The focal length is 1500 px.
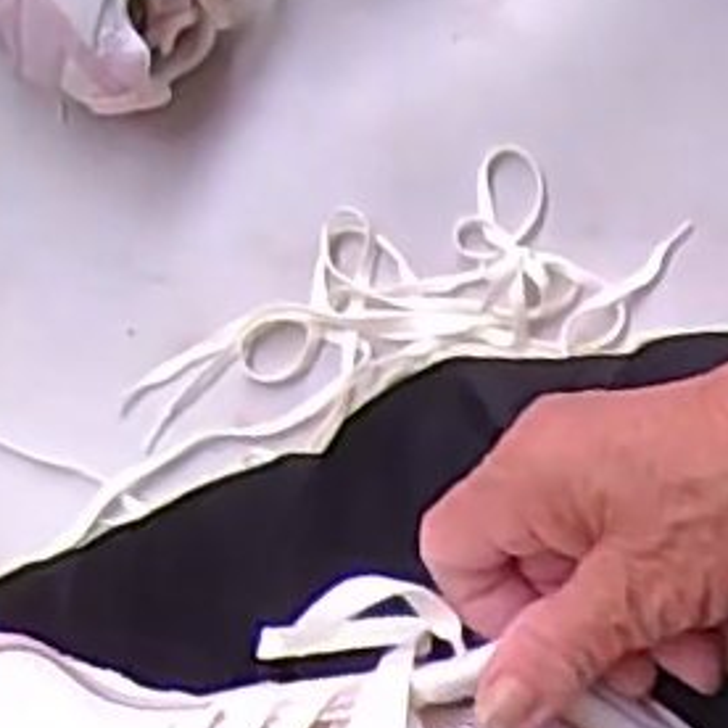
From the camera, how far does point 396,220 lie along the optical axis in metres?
0.842

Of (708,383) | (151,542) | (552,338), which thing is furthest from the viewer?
(552,338)

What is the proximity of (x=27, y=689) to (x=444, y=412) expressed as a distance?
14.6 cm

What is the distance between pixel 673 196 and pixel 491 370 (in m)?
0.378

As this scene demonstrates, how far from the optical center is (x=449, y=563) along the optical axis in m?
0.379

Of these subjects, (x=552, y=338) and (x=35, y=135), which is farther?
(x=35, y=135)

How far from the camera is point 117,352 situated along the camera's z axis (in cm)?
84.1

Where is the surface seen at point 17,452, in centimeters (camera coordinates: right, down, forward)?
(-19.0, 4.8, 82.3)

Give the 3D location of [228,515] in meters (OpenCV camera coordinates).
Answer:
(-0.053, 0.059, 0.585)

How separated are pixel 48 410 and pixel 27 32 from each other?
216 mm

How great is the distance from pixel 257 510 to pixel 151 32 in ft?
1.335

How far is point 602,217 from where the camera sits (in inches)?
32.32

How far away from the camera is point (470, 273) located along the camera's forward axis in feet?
2.698

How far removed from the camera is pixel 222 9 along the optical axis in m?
0.915

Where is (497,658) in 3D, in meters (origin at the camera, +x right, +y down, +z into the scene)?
(0.032, 0.071, 0.364)

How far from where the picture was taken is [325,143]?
0.880 metres

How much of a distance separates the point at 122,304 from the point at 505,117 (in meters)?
0.243

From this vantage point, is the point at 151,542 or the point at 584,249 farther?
the point at 584,249

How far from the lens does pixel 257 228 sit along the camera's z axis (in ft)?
2.837

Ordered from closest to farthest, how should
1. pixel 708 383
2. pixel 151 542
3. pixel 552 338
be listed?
pixel 708 383 → pixel 151 542 → pixel 552 338

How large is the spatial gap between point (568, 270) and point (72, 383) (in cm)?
28.1

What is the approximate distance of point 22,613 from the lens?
65.8cm

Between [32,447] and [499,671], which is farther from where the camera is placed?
[32,447]
